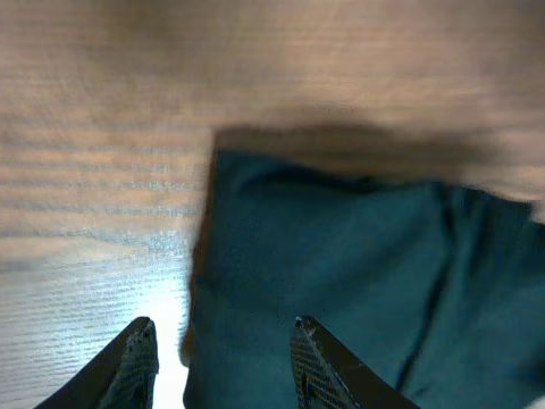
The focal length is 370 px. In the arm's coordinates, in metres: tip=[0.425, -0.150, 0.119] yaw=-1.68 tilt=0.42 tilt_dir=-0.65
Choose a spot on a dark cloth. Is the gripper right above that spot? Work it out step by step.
Dark cloth: at (441, 283)
Going straight down, the gripper lands at: (176, 241)
Error right in the image ≈ 0.126 m
Error up in the image ≈ -0.013 m
Image right, in the arm's axes = (cos(yaw), sin(yaw)) = (cos(-1.68), sin(-1.68)) = (-0.109, -0.994)
Image up, in the arm's axes = (-sin(yaw), cos(yaw)) = (0.994, -0.109)
Move = error right · image right + error up · image up = 0.126 · (-0.109, -0.994) + (-0.013) · (0.994, -0.109) = (-0.027, -0.124) m
Goal = tip + move = (0.425, -0.150) + (-0.027, -0.124) = (0.398, -0.274) m
Distance to move = √((-0.027)² + (-0.124)²) = 0.127 m
Lined up (within 0.02 m)? 0.127 ≥ 0.02, so no
